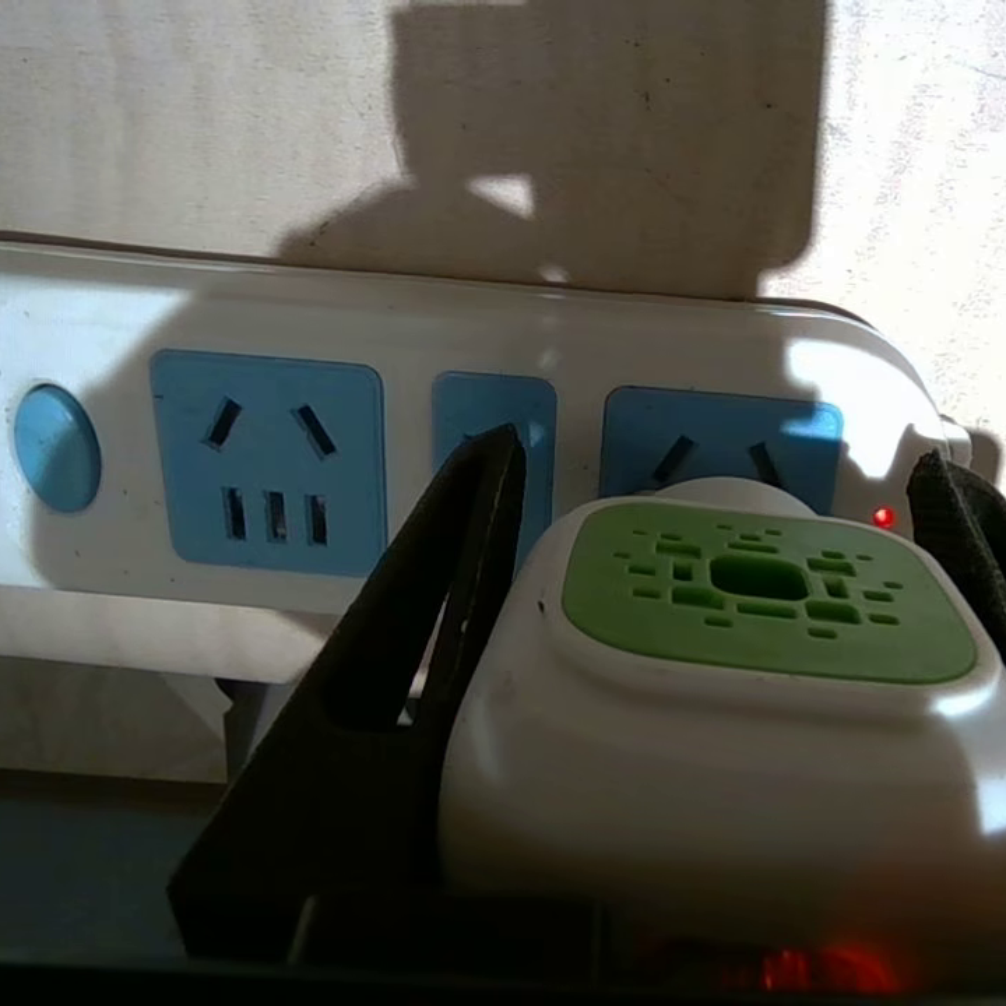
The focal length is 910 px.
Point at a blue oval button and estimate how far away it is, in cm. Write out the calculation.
Location: (52, 428)
Opposite edges: (36, 387), (77, 510)
Size in the image = √((77 - 36)² + (510 - 387)²) = 130 px
Real size ≈ 2.1 cm
Depth = focal length × real size / size in the image = 910 × 2.1 / 130 = 14.7 cm
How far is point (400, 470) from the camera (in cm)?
14.6
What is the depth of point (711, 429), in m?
0.137
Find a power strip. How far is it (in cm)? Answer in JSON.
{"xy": [126, 424], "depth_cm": 14.6}
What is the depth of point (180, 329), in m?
0.140
